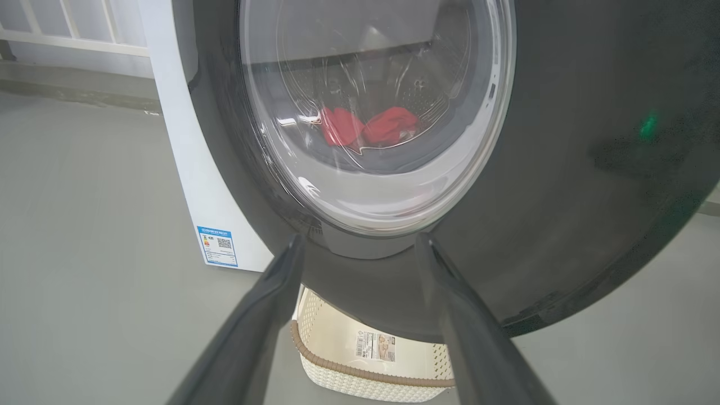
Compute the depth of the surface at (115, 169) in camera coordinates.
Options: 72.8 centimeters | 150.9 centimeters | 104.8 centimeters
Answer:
72.8 centimeters
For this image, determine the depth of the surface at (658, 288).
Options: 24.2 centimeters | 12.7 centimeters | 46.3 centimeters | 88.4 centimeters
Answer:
88.4 centimeters
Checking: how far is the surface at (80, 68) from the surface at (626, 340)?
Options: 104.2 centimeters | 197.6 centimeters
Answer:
197.6 centimeters
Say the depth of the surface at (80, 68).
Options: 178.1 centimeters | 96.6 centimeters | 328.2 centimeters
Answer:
96.6 centimeters
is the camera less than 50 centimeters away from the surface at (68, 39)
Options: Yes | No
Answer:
No
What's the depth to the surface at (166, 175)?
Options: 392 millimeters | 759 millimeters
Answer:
759 millimeters
